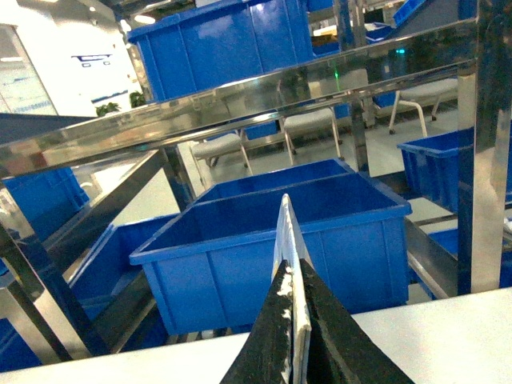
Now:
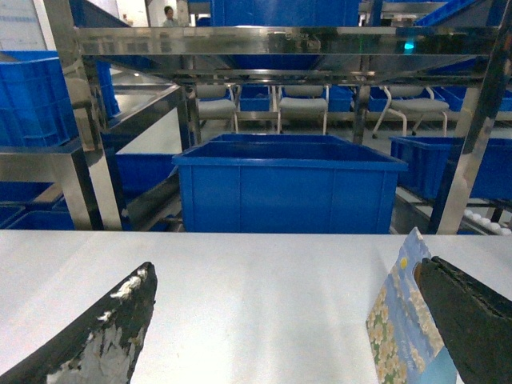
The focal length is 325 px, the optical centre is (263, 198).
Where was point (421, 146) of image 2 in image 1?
[433, 155]
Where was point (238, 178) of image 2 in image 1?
[208, 264]
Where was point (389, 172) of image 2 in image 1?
[387, 220]
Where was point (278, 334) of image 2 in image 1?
out of view
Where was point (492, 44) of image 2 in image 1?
[475, 43]
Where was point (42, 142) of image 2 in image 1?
out of view
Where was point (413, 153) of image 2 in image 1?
[427, 162]
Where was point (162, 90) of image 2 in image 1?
[141, 158]
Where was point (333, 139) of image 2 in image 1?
[332, 167]
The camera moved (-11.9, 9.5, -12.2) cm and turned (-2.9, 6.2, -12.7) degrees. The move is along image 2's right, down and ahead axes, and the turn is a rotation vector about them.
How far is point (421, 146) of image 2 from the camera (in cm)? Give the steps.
In image 1: (433, 155)
Lens distortion: small
Without the rotation = (433, 155) rotated by (2.9, -6.2, 12.7) degrees = (398, 174)
Shift in y = 174 - 146 = 28 px
Pixels from centre = 174 - 198 = -24 px
Depth = (focal length · move down - pixels from centre · move ahead) / shift = (325 · 9.5 - (-24) · (-12.2)) / 28 = (3087.5 - 292.8) / 28 = 2794.7 / 28 = 99.8 cm
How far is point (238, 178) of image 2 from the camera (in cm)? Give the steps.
In image 1: (208, 264)
Lens distortion: small
Without the rotation = (208, 264) rotated by (2.9, -6.2, 12.7) degrees = (160, 231)
Shift in x = 160 - 238 = -78 px
Pixels from centre = 160 - 263 = -103 px
Depth = (focal length · move right - pixels from centre · move ahead) / shift = (325 · (-11.9) - (-103) · (-12.2)) / (-78) = (-3867.5 - 1256.6) / (-78) = -5124.1 / (-78) = 65.7 cm
